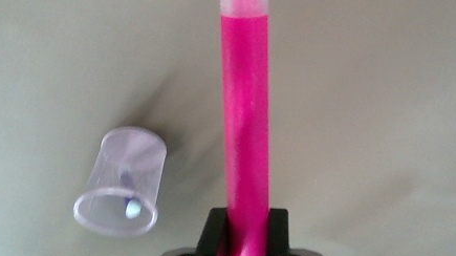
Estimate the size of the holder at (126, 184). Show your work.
Physical span ≈ 13.1 cm
Edges: (111, 236), (128, 126)
Span in pixels = √((128 − 111)² + (236 − 126)²) = 111 px
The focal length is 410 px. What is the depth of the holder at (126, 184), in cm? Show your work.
Distance = focal length × physical span / span in pixels = 410 × 13.1 / 111 = 48.4 cm
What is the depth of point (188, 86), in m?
0.461
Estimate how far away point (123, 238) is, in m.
0.663
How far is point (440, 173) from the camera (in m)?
0.590
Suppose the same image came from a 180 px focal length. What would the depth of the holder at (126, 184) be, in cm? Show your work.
Distance = focal length × physical span / span in pixels = 180 × 13.1 / 111 = 21.2 cm
